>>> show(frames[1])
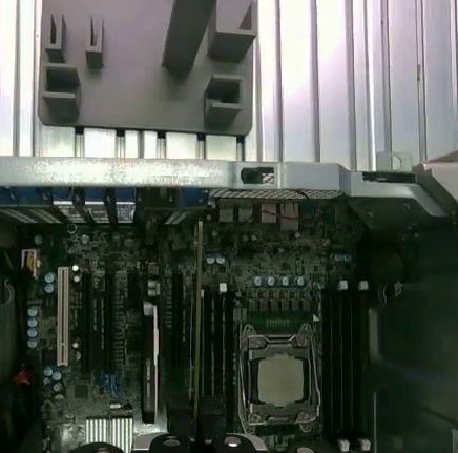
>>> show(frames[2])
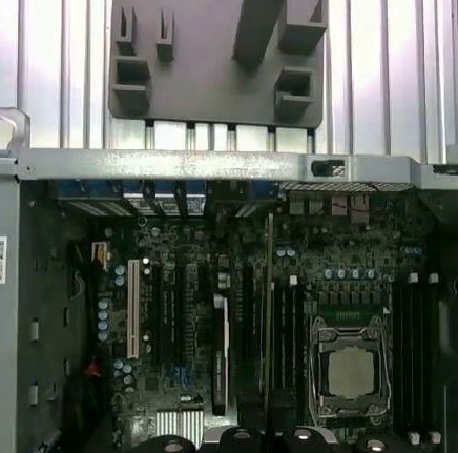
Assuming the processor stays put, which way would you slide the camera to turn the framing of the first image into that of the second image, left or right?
Left
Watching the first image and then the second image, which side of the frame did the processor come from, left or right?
Left
